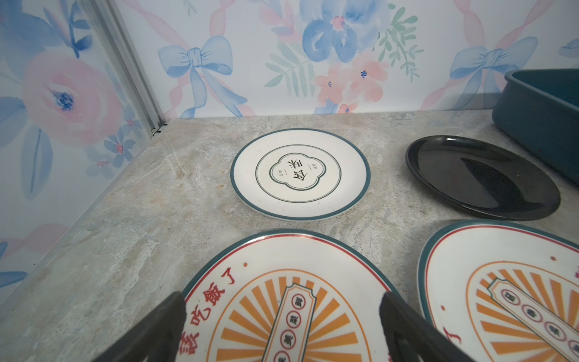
Query: With respect to the picture, does the patterned plate at [284, 297] head down or up to reach the black plate at [481, 177]?
Result: up
Query: right or left: where does the patterned plate at [284, 297] have to go to get to the black plate at [481, 177]?
Result: right
Query: The patterned plate at [284, 297] is the goal; which way does the black plate at [481, 177] move relative to the camera: farther or closer?
Result: closer
